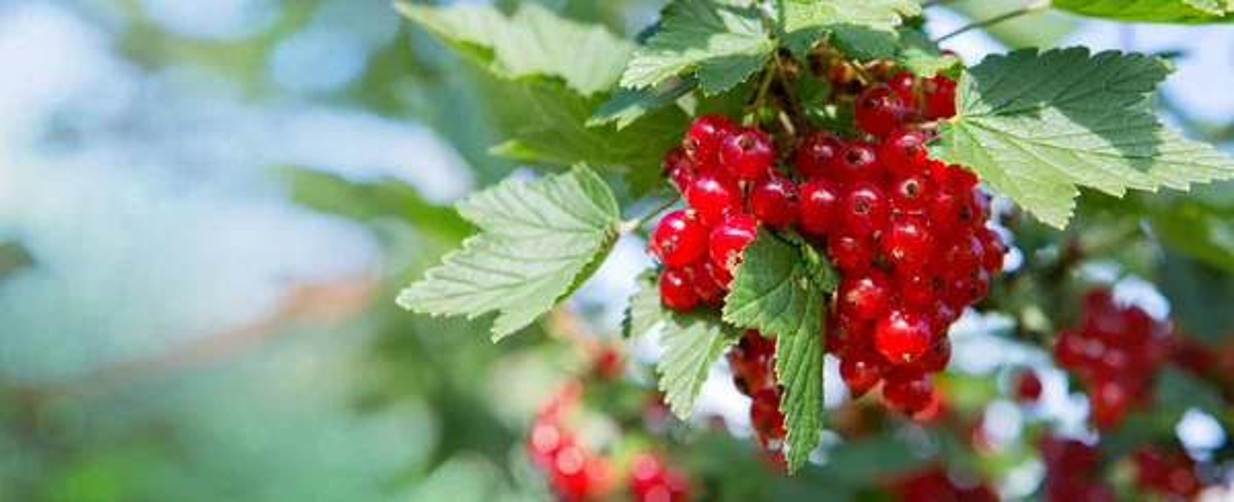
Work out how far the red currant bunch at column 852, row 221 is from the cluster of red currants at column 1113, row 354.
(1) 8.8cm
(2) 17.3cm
(2) 17.3cm
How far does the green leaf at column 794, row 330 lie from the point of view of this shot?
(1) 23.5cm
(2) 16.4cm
(1) 23.5cm
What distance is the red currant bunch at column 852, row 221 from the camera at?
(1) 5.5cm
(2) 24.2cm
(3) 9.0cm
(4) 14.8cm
(2) 24.2cm
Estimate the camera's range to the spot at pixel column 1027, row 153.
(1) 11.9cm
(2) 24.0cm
(2) 24.0cm
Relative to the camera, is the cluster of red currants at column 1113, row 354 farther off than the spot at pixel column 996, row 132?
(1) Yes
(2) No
(1) Yes
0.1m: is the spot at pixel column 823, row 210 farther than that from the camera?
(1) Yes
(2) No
(1) Yes
